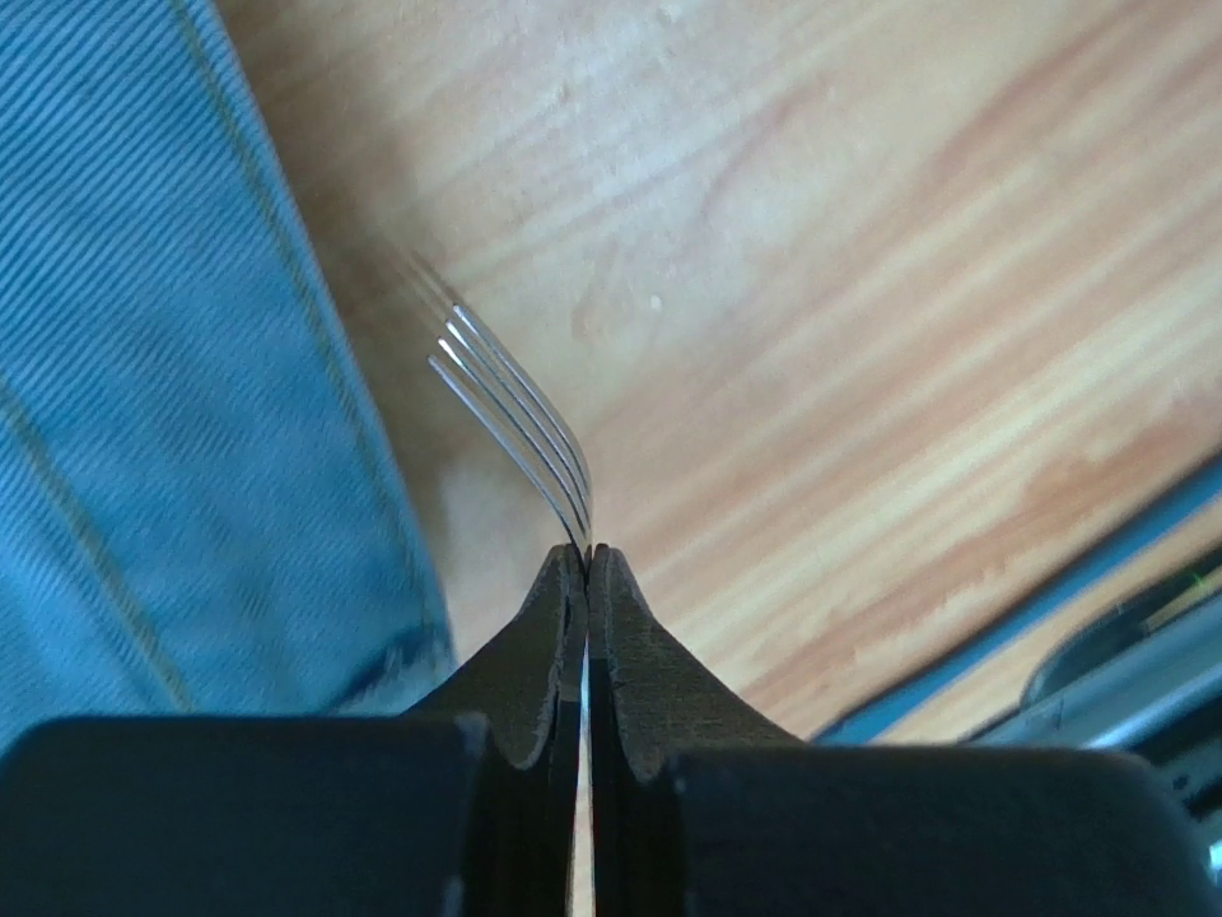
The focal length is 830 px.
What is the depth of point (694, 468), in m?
0.168
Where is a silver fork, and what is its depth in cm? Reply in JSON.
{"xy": [475, 364], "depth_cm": 14.6}
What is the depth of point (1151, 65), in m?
0.146
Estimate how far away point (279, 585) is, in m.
0.115
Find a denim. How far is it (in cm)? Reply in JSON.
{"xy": [91, 520], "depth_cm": 10.1}
